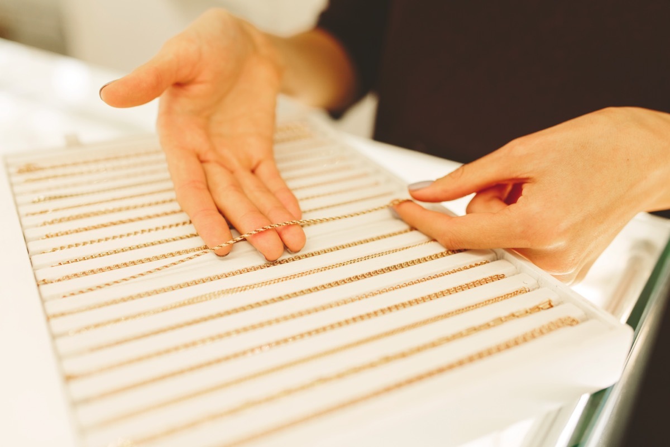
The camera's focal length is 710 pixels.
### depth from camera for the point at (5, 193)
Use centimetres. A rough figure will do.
37cm

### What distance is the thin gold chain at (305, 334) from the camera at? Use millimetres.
295mm

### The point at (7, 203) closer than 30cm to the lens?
no

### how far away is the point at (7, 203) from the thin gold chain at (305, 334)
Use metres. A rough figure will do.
0.18m

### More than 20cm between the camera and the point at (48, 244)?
yes

